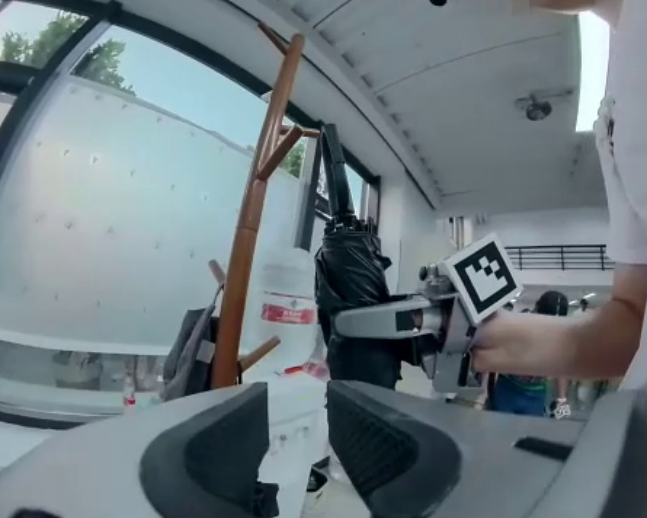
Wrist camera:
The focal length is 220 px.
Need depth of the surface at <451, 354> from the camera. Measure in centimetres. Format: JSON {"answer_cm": 19.3}
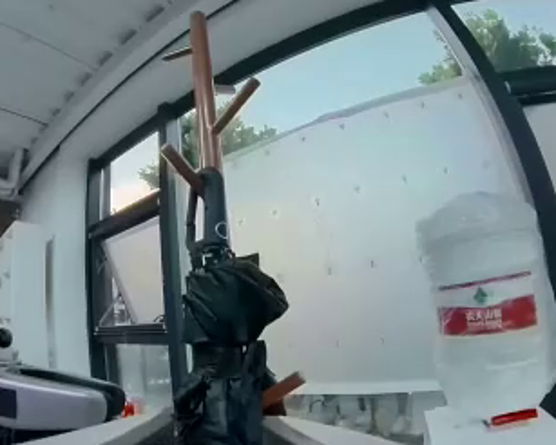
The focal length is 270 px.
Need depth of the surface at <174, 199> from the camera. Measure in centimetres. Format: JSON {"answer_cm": 155.8}
